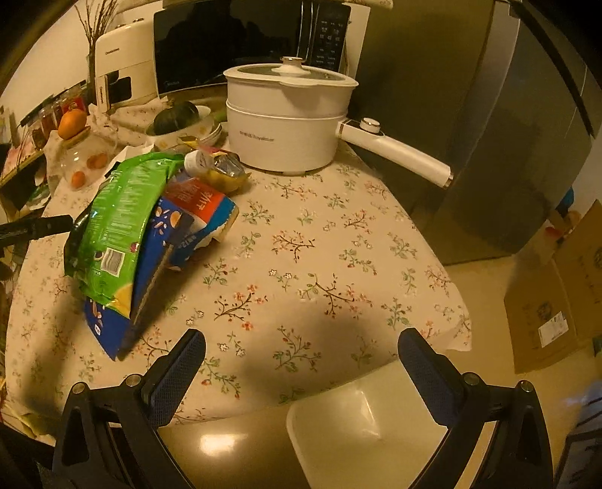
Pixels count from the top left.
### If I drew a straight line from the green bag near <116, 226> to the spot at <235, 315>, how long would it be in mm? Just the number.
160

### Find the white electric pot. Give the pixel, then the depth in mm.
<286, 120>, 295 millimeters

